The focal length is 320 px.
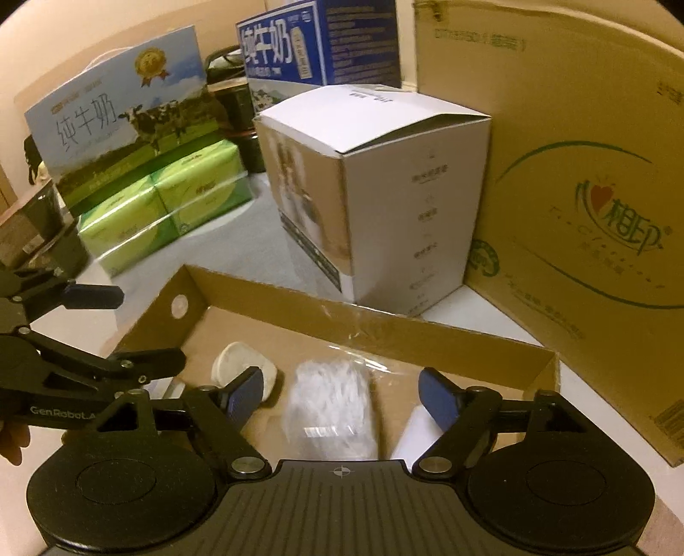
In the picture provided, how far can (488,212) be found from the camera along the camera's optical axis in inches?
9.69

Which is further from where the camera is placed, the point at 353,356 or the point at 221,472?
the point at 353,356

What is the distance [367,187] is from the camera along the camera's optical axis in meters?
0.172

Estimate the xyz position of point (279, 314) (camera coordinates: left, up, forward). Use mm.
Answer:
(56, -16, 282)

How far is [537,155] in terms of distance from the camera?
175mm

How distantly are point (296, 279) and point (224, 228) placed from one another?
6.40 inches

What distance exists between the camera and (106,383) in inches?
4.48

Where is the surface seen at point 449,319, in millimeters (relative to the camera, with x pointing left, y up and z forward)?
(-104, -22, 298)

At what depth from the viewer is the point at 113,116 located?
0.999ft

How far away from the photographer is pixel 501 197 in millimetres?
224

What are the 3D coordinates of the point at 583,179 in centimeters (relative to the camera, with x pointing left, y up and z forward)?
(-15.6, 7.5, 15.3)

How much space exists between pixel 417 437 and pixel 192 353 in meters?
0.226

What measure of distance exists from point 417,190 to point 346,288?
0.084 meters

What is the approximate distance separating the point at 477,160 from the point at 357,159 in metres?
0.110

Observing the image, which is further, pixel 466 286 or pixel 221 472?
pixel 466 286

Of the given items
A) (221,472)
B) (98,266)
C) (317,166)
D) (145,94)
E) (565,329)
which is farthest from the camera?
(98,266)

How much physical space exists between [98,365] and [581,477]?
0.177m

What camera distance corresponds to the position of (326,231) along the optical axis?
204 millimetres

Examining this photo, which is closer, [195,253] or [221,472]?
[221,472]

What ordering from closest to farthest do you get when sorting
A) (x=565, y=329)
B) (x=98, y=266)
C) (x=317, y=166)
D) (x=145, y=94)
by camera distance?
(x=317, y=166), (x=565, y=329), (x=145, y=94), (x=98, y=266)

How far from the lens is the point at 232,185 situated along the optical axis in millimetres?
433

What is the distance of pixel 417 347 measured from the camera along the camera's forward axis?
0.787 feet

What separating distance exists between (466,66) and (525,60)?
0.168 ft
